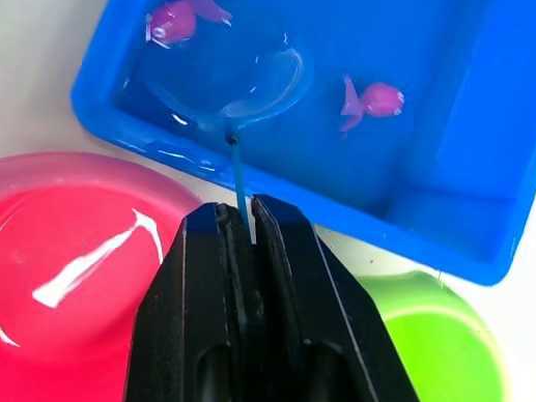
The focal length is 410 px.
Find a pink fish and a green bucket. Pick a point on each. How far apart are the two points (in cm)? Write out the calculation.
Pink fish: pixel (382, 101), depth: about 21.7 cm
Green bucket: pixel (436, 316), depth: about 18.0 cm
Difference in the image plane: about 10.4 cm
Depth difference = 21.7 - 18.0 = 3.7 cm
Straight-line distance = sqrt(difference in the image plane^2 + depth difference^2) = sqrt(10.4^2 + 3.7^2) = 11.0 cm
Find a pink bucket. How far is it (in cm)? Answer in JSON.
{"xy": [20, 269], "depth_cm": 17.8}
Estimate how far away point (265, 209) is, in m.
0.080
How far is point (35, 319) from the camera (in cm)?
18.3
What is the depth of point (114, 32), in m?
0.142
